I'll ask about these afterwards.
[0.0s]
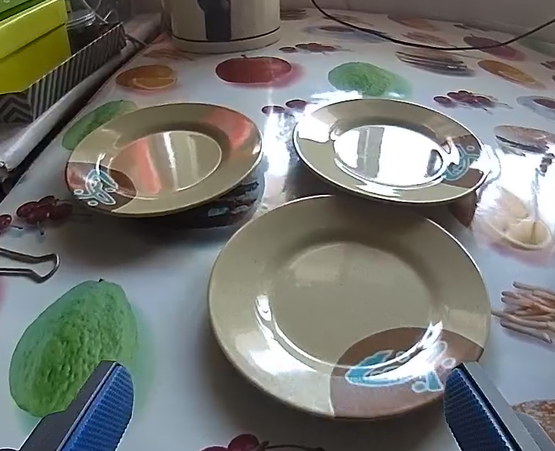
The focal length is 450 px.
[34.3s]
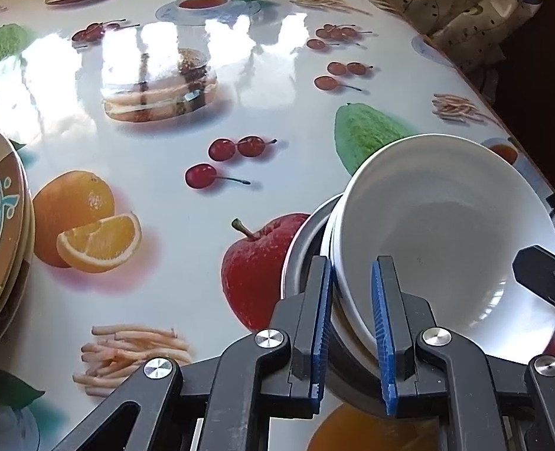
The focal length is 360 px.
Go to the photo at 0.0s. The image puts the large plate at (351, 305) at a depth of 23 cm.
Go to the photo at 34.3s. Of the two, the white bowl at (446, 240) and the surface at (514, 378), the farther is the white bowl at (446, 240).
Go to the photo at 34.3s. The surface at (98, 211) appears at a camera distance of 21 cm.
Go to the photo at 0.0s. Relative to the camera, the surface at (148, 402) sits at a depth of 20 cm.
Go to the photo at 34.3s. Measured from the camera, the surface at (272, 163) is 24 cm away.
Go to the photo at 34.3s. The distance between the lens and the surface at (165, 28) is 30 cm.
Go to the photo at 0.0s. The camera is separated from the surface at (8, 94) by 40 cm.
